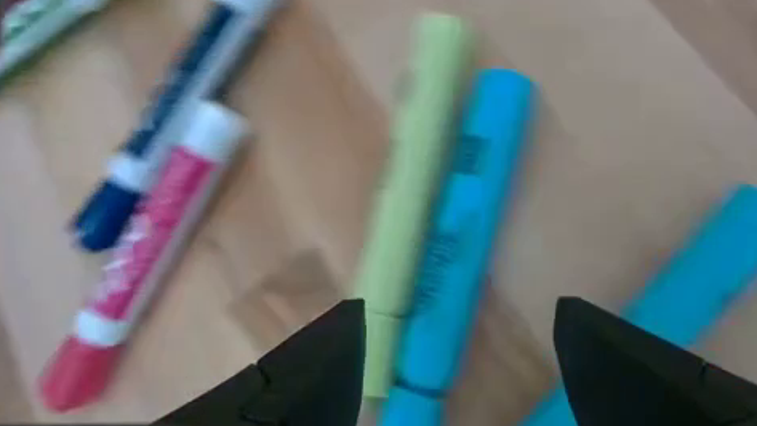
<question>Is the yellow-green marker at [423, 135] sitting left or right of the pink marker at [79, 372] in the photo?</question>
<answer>Right</answer>
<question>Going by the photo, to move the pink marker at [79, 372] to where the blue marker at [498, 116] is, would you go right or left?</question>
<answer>Right</answer>
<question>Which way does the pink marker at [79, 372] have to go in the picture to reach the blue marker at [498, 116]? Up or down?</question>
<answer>Up</answer>
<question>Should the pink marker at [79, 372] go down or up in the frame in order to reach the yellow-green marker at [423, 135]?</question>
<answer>Up</answer>
